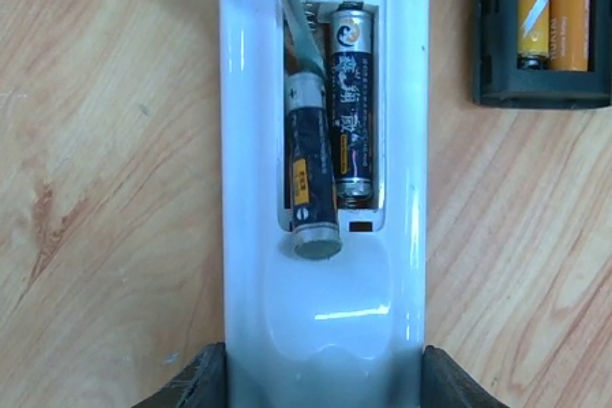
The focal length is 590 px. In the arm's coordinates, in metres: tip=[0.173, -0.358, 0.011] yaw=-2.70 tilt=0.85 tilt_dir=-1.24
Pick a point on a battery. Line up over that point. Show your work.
Battery: pixel (310, 163)
Going straight down, the gripper lands at: (325, 359)
Error right in the image ≈ -0.006 m
Error up in the image ≈ 0.046 m
Image right, in the arm's axes = (cos(yaw), sin(yaw)) = (cos(-2.70), sin(-2.70)) = (-0.904, -0.427)
Image up, in the arm's axes = (-sin(yaw), cos(yaw)) = (0.427, -0.904)
Move = error right × image right + error up × image up = -0.006 × (-0.904, -0.427) + 0.046 × (0.427, -0.904) = (0.025, -0.039) m
New position = tip + move = (0.173, -0.358) + (0.025, -0.039) = (0.198, -0.397) m
Distance to move = √(0.025² + (-0.039)²) = 0.046 m
Lined up before moving (within 0.02 m)? 0.046 ≥ 0.02, so no
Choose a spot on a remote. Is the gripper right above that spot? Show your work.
Remote: pixel (326, 285)
Going straight down, the gripper lands at: (325, 359)
Error right in the image ≈ -0.002 m
Error up in the image ≈ 0.020 m
Image right, in the arm's axes = (cos(yaw), sin(yaw)) = (cos(-2.70), sin(-2.70)) = (-0.904, -0.427)
Image up, in the arm's axes = (-sin(yaw), cos(yaw)) = (0.427, -0.904)
Move = error right × image right + error up × image up = -0.002 × (-0.904, -0.427) + 0.020 × (0.427, -0.904) = (0.010, -0.017) m
New position = tip + move = (0.173, -0.358) + (0.010, -0.017) = (0.183, -0.375) m
Distance to move = √(0.010² + (-0.017)²) = 0.01972 m
Lined up (within 0.02 m)? 0.01972 < 0.02, so yes
